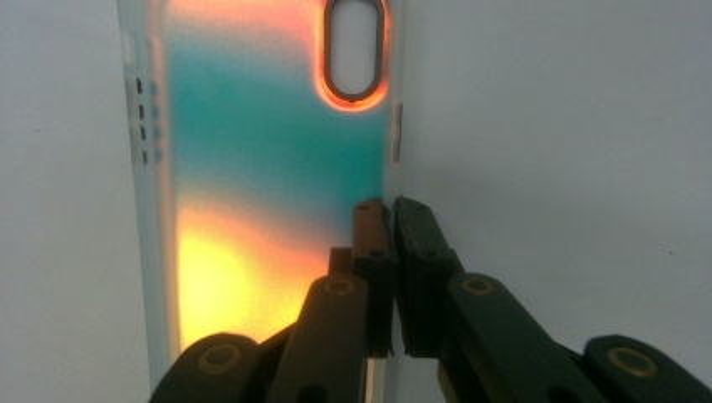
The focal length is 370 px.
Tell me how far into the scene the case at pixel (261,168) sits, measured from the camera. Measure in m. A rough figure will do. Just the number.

0.10

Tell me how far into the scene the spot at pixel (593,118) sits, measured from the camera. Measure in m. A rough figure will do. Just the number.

0.10

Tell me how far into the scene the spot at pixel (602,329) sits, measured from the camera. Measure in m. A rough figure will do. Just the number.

0.12

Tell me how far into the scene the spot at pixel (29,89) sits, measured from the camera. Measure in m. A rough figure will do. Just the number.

0.11

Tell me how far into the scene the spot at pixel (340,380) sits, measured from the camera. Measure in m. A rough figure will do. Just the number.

0.05

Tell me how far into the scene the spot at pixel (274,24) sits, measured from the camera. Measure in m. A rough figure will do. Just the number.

0.10

